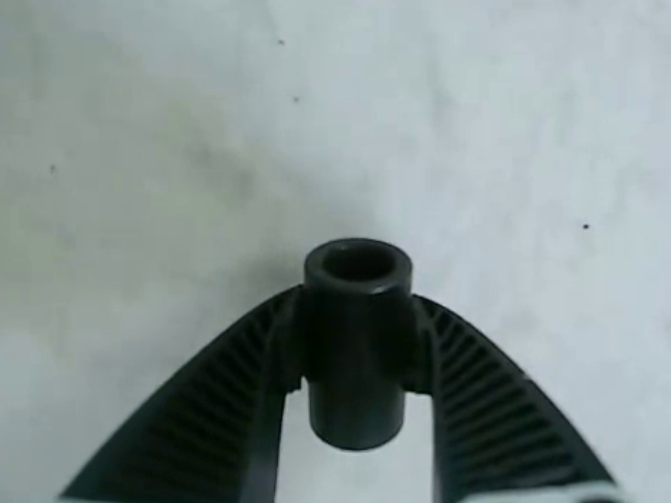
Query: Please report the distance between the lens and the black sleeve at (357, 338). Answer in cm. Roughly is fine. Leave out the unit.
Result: 12
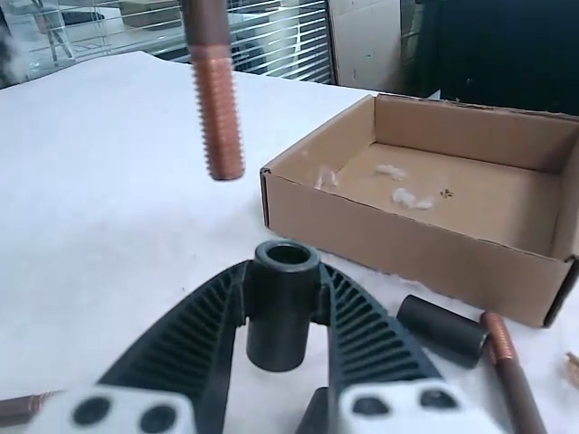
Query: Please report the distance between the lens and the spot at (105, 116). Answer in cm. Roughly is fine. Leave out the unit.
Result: 44
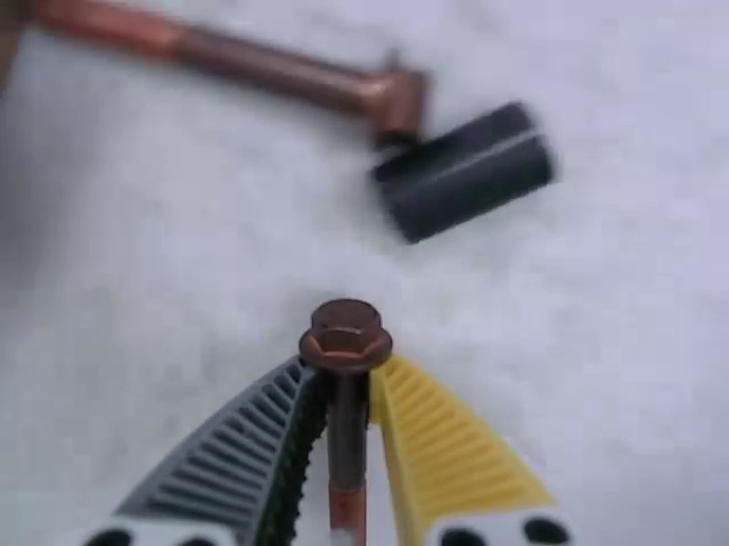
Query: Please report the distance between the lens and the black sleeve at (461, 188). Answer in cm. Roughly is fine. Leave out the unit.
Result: 12
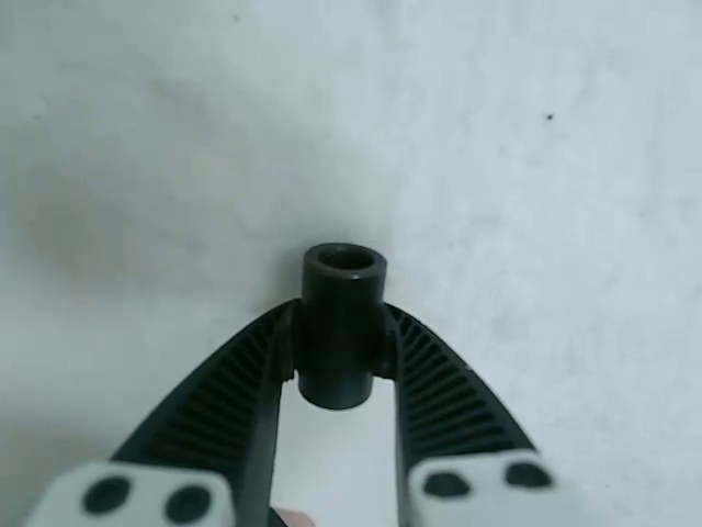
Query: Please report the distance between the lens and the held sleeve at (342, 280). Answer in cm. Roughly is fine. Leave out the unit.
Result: 11
